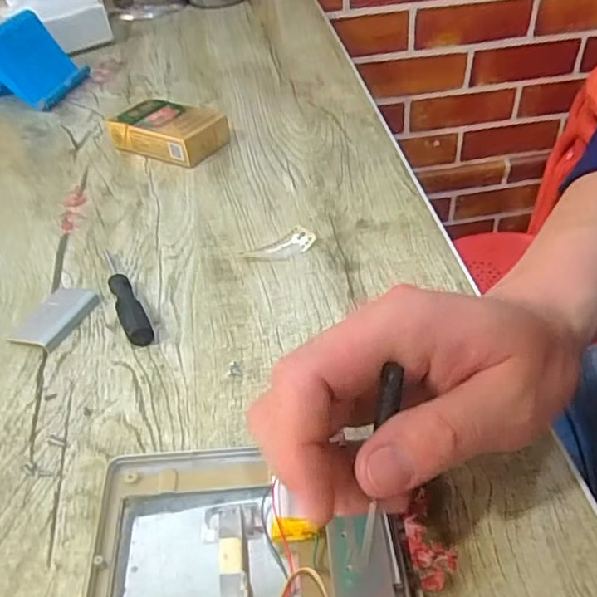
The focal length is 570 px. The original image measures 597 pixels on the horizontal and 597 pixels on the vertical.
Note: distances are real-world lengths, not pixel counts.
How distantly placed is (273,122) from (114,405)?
34.0 cm

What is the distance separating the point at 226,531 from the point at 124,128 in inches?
15.64

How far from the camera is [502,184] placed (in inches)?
49.77

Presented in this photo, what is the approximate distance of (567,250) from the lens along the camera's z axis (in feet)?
0.88

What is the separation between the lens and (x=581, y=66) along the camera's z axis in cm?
114.3

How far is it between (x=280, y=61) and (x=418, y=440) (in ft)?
1.94

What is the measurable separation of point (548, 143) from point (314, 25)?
67.5cm

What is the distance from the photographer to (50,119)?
61.2cm

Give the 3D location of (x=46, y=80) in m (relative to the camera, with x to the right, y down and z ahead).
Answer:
(-0.244, -0.203, 0.647)

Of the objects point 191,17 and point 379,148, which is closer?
point 379,148

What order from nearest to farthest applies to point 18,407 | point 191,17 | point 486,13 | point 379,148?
point 18,407, point 379,148, point 191,17, point 486,13

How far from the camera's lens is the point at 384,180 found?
1.541 feet

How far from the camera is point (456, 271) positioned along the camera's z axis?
36.9 cm

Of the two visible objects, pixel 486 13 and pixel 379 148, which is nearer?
pixel 379 148

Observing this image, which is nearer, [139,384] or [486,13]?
[139,384]

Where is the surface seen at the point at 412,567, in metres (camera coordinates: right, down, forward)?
(0.048, 0.113, 0.219)

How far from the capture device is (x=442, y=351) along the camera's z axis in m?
0.19

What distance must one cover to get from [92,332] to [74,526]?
134mm

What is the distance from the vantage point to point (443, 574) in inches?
8.44

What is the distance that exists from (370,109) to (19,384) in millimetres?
398

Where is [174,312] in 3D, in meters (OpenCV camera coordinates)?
(-0.074, 0.014, 0.367)

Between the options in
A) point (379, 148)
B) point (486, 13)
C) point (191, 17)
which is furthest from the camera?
point (486, 13)

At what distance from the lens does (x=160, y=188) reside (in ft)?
1.62
